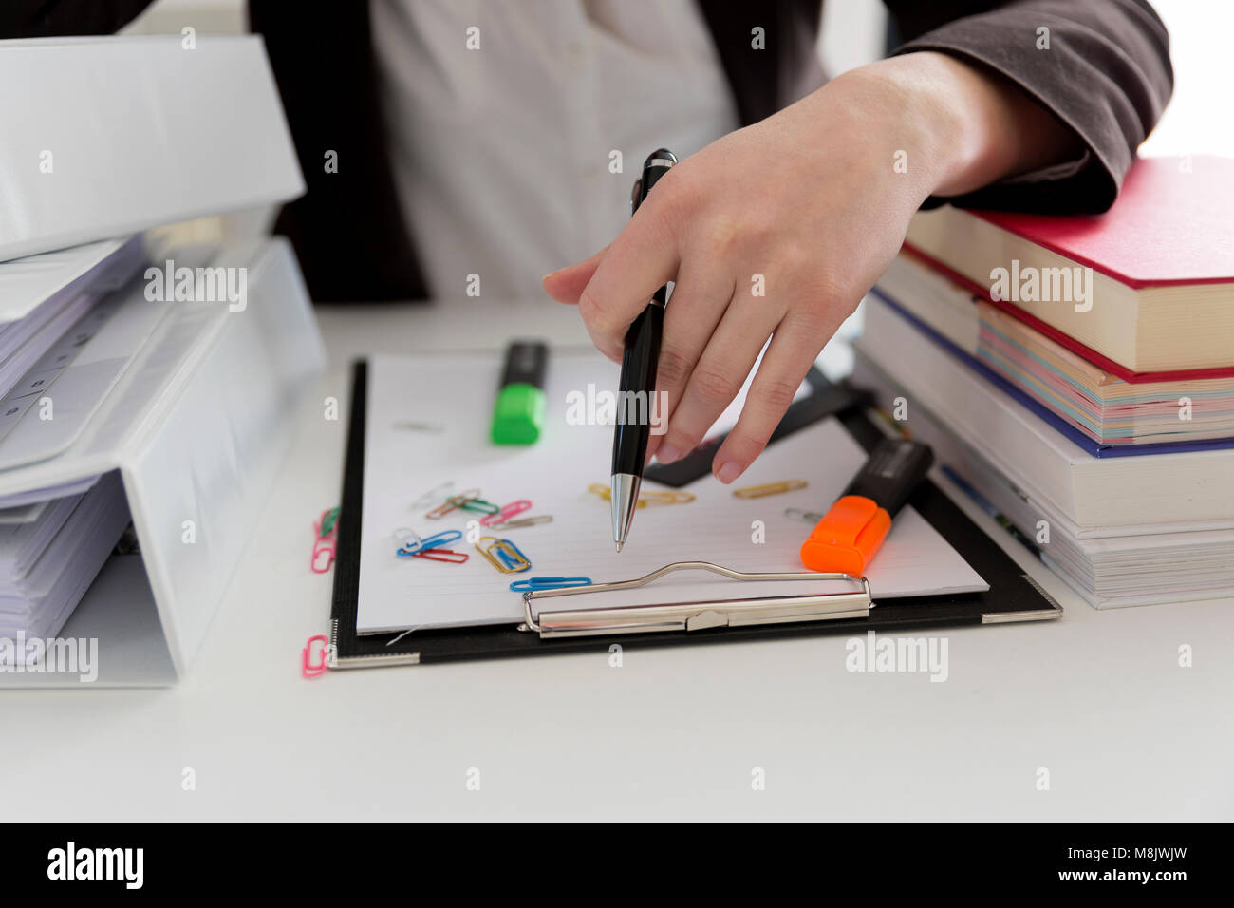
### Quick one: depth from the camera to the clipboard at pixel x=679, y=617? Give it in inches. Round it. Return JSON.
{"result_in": 16}

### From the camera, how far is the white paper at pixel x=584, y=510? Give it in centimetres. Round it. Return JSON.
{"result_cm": 48}

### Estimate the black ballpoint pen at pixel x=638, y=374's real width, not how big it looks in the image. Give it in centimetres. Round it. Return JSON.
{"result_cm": 1}

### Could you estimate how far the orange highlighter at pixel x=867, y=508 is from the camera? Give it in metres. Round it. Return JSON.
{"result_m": 0.46}

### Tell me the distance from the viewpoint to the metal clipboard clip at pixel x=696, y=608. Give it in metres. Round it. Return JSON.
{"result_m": 0.42}

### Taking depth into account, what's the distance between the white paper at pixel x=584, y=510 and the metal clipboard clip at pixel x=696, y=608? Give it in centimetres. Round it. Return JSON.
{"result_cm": 8}

